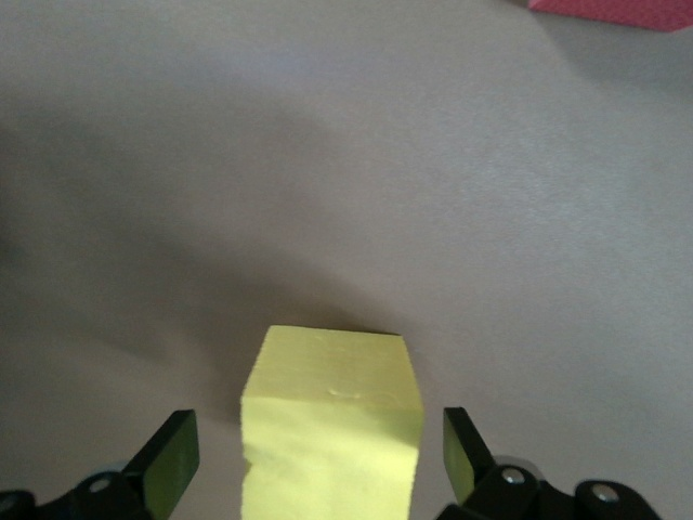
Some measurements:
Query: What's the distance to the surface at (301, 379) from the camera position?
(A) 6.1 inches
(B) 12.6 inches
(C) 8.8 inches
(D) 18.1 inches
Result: A
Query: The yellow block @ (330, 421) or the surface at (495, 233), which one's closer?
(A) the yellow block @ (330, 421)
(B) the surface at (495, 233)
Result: A
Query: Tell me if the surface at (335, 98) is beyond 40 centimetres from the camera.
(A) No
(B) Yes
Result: A
